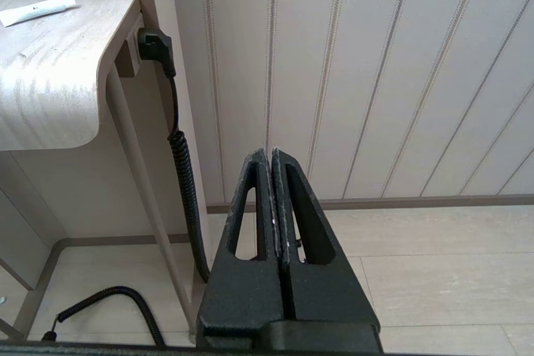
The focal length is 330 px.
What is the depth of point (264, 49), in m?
0.722
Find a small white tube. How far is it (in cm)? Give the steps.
Location: (15, 15)
Endpoints: (0, 19), (75, 1)
Span in the image = √((75 - 0)² + (19 - 1)²) = 77 px
Actual span ≈ 7.5 cm
Distance = focal length · actual span / span in the image = 330 · 7.5 / 77 = 32.1 cm
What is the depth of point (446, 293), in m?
0.951
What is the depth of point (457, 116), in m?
0.871
